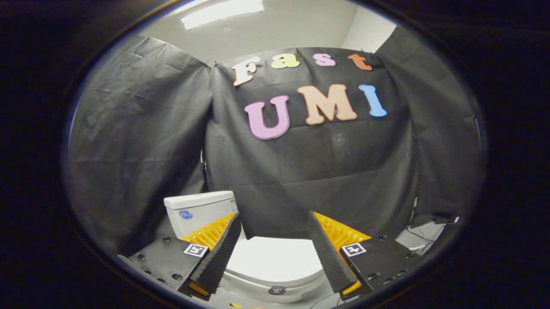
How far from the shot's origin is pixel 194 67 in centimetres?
72.7

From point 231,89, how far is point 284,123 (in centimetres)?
54.2

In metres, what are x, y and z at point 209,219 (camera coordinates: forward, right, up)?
(0.497, -0.290, -0.287)

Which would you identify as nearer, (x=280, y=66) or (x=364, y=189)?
(x=364, y=189)

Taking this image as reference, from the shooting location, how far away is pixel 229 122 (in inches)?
35.00

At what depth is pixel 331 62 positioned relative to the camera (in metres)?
0.773

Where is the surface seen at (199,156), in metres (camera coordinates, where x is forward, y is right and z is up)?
(0.837, -0.530, 0.029)

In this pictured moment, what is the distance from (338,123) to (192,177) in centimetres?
97.6

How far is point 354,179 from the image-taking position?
29.38 inches

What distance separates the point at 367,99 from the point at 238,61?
3.523 feet

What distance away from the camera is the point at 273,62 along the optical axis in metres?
0.824

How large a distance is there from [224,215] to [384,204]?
38.20 inches

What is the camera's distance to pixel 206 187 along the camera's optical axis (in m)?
0.829

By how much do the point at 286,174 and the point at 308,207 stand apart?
25.8 centimetres

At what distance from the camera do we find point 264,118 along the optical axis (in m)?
0.845

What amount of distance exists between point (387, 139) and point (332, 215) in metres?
0.663

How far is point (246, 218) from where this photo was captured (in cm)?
81.0

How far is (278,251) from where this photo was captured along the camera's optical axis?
1.472ft

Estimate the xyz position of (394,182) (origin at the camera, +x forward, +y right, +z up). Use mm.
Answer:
(697, 785, -171)
